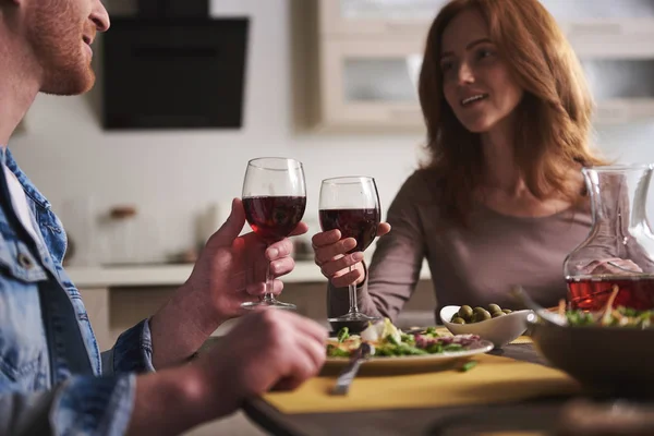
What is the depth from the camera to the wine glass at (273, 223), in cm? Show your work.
Edge pixels: (273, 156), (273, 306)
Physical size parallel to the image plane ≈ 26.0 cm
Apparent size = 306 - 156 = 150 px
Focal length ≈ 810 px
Distance from the camera = focal length × physical size / apparent size = 810 × 26.0 / 150 = 140.4 cm
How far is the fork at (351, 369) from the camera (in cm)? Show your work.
Edge pixels: (369, 343), (336, 395)
Physical size parallel to the image plane ≈ 6.9 cm
Apparent size = √((369 - 336)² + (395 - 343)²) = 62 px
Distance from the camera = focal length × physical size / apparent size = 810 × 6.9 / 62 = 90.1 cm
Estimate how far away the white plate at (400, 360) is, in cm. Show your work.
Edge pixels: (327, 365), (491, 349)
Physical size parallel to the image plane ≈ 19.0 cm
Apparent size = √((491 - 327)² + (365 - 349)²) = 165 px
Distance from the camera = focal length × physical size / apparent size = 810 × 19.0 / 165 = 93.3 cm
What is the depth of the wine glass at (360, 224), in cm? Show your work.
Edge pixels: (349, 176), (349, 322)
Physical size parallel to the image plane ≈ 26.1 cm
Apparent size = 322 - 176 = 146 px
Distance from the camera = focal length × physical size / apparent size = 810 × 26.1 / 146 = 144.8 cm
